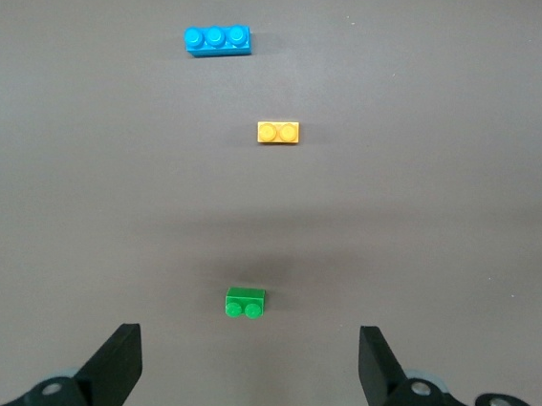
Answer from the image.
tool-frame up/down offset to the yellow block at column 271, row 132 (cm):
up 12
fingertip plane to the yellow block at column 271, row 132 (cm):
41
